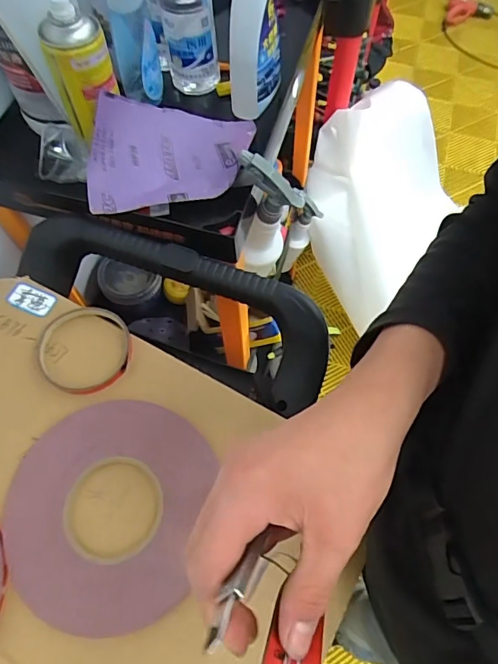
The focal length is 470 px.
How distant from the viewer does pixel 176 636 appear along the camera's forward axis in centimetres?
38.9

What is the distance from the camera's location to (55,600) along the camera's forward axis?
0.38 meters

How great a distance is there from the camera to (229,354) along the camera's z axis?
0.91 metres

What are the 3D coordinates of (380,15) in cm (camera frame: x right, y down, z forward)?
(41.5, -99.7, 141.5)

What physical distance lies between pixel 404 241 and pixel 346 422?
1413mm

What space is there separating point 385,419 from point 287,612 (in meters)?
0.11

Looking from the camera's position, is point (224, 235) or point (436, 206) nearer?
point (224, 235)

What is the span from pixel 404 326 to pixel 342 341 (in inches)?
49.59

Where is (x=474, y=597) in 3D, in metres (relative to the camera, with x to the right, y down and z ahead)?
(0.132, 0.155, 0.271)

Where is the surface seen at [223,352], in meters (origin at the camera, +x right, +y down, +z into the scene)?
(-0.049, 0.040, 0.932)

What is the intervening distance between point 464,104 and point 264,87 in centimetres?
164.7

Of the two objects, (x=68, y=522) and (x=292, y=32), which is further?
(x=292, y=32)

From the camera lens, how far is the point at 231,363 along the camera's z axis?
0.92m

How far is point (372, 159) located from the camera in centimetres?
121.7

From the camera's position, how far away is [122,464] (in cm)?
42.0

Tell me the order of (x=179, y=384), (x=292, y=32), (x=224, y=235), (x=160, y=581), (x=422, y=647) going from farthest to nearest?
(x=292, y=32) → (x=224, y=235) → (x=179, y=384) → (x=160, y=581) → (x=422, y=647)

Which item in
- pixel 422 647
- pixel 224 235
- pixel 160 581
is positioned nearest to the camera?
pixel 422 647

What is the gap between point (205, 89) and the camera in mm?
653

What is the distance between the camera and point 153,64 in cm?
58.2

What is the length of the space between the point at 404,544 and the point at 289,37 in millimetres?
709

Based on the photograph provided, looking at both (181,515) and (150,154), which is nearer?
(181,515)

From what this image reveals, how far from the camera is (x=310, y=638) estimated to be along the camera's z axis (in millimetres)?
232

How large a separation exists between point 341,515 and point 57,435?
0.29 meters
